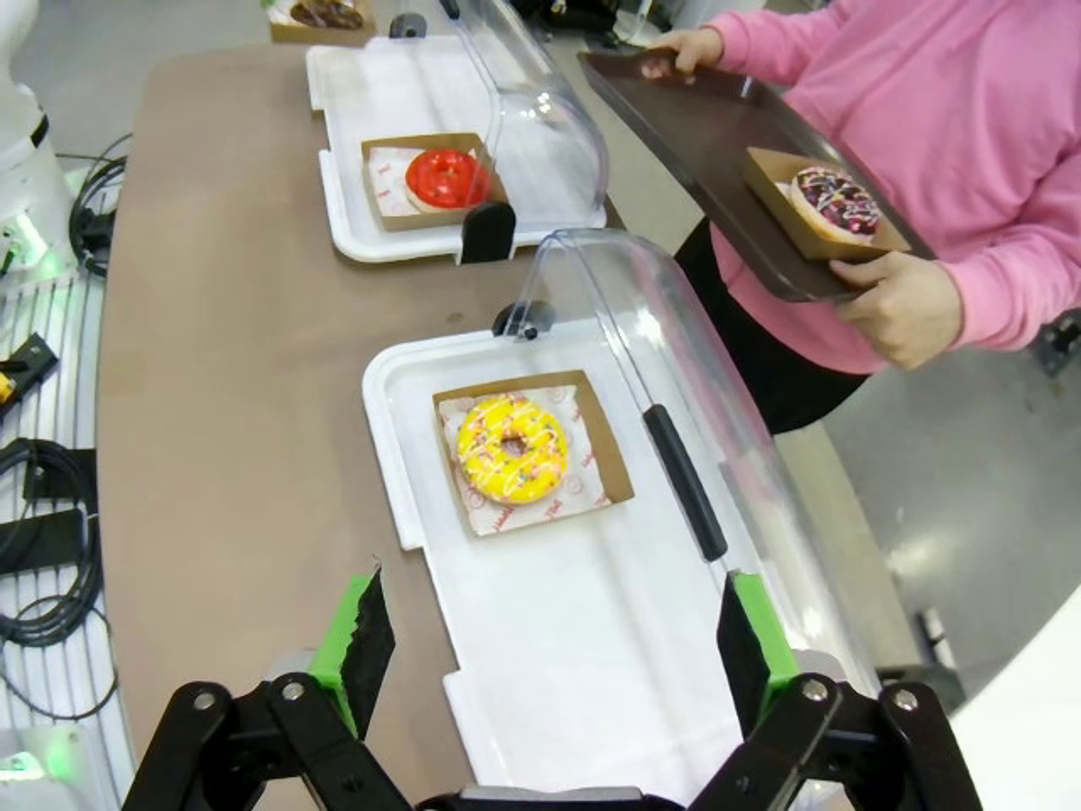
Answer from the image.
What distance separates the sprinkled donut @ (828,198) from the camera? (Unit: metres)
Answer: 0.459 metres
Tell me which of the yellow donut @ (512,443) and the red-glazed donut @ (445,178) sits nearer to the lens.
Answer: The yellow donut
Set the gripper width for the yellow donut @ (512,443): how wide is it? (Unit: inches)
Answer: 3.6 inches
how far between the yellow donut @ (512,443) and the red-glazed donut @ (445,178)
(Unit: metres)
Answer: 0.324 metres
